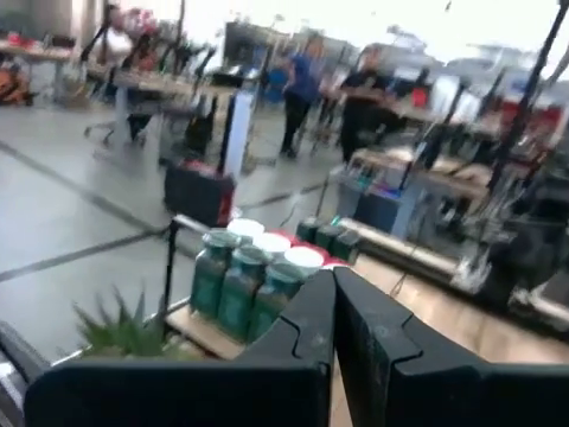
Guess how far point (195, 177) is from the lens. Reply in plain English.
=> 2.67 metres from the camera.
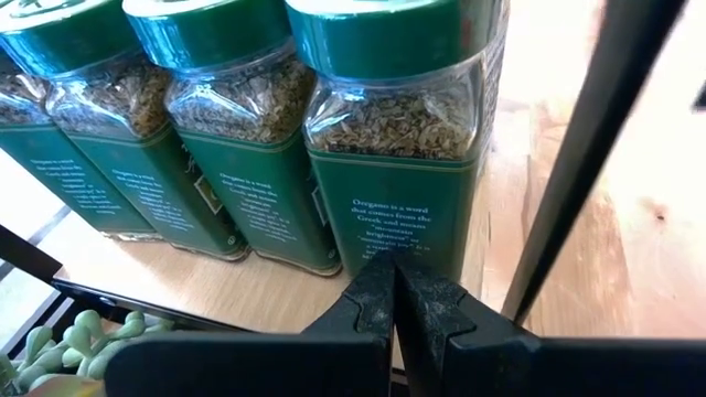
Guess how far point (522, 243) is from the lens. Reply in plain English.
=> 0.20 metres from the camera.
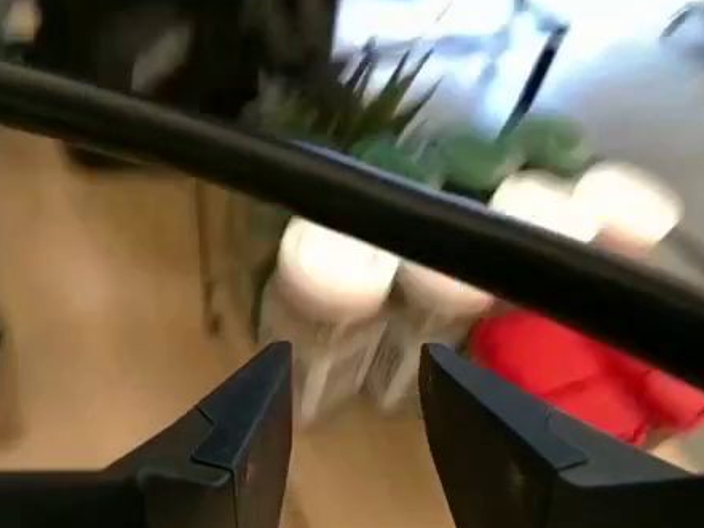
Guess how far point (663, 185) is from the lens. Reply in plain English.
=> 1.99 metres from the camera.
